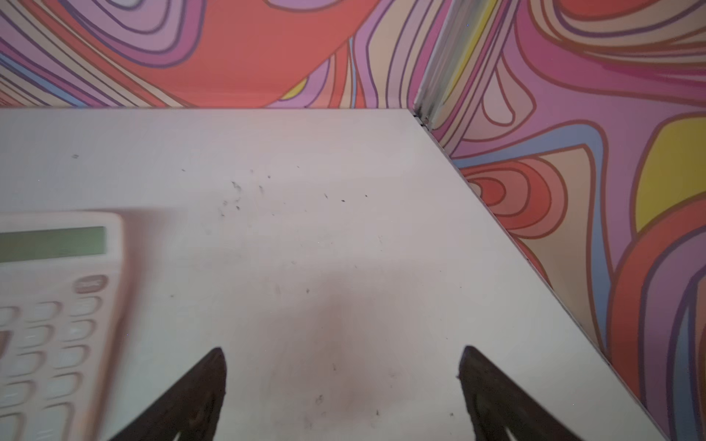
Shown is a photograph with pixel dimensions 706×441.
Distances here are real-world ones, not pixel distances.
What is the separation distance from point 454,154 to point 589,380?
336mm

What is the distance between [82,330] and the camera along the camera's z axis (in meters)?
0.153

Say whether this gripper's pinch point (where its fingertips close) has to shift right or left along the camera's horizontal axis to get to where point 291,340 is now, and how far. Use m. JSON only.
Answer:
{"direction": "left", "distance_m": 0.035}

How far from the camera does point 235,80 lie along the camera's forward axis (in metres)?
0.373

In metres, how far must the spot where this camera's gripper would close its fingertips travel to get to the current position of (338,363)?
0.105

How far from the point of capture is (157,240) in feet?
0.720

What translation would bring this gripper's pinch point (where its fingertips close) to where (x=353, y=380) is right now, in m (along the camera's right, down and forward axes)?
(0.012, 0.060, 0.087)

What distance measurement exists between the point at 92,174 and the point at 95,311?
0.545 ft

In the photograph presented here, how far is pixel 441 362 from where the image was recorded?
7.77 inches

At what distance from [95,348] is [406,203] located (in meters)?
0.290

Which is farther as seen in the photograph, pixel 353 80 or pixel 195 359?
pixel 353 80

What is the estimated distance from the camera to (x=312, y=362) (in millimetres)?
184

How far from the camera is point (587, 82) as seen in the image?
260 mm

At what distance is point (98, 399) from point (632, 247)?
445 mm

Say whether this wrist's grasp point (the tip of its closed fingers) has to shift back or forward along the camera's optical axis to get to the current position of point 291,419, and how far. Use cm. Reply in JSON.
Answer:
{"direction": "forward", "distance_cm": 6.8}

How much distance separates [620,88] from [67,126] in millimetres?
594

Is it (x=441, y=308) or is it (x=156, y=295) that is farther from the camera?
(x=441, y=308)

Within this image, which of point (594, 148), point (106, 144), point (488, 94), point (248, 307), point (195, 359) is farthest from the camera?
point (488, 94)

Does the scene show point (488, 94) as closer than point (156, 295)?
No

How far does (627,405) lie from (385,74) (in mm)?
464

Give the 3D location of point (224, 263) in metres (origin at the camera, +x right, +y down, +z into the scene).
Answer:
(-0.101, 0.036, 0.218)

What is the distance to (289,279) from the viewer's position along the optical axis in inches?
8.65

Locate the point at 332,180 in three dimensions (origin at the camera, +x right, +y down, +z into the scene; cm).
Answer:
(-0.7, -4.5, 30.4)

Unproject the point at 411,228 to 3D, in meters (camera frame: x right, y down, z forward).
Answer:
(0.082, 0.009, 0.278)

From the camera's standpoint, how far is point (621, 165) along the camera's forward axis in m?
0.242

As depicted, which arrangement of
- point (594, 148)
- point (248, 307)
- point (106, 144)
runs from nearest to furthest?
point (248, 307)
point (594, 148)
point (106, 144)

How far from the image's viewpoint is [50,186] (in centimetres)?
23.6
